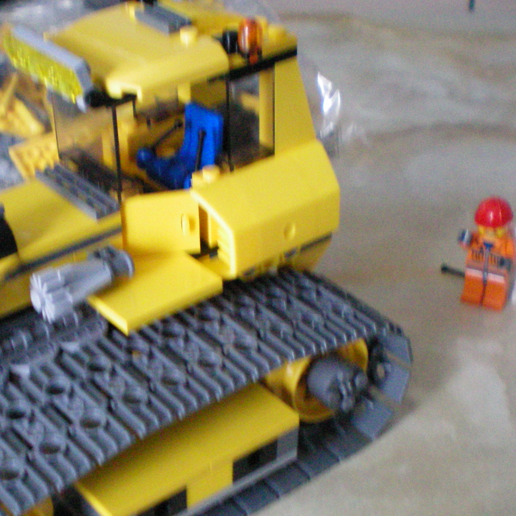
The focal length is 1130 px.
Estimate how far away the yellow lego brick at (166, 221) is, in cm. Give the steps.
Opposite edges: (123, 221), (199, 221)
Physical span ≈ 2.2 cm
Apparent span = 199 - 123 = 76 px
Depth = focal length · physical span / apparent span = 1130 · 2.2 / 76 = 32.7 cm
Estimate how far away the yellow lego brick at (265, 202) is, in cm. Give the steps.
Opposite edges: (207, 232), (339, 191)
Physical span ≈ 4.0 cm
Apparent span = √((339 - 207)² + (232 - 191)²) = 138 px
Depth = focal length · physical span / apparent span = 1130 · 4.0 / 138 = 32.8 cm
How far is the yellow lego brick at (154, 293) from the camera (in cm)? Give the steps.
Opposite edges: (96, 310), (201, 264)
Physical span ≈ 3.2 cm
Apparent span = √((201 - 96)² + (310 - 264)²) = 115 px
Depth = focal length · physical span / apparent span = 1130 · 3.2 / 115 = 31.4 cm
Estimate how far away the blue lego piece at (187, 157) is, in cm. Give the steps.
Opposite edges: (152, 179), (221, 114)
Physical span ≈ 2.8 cm
Apparent span = √((221 - 152)² + (179 - 114)²) = 95 px
Depth = focal length · physical span / apparent span = 1130 · 2.8 / 95 = 33.3 cm
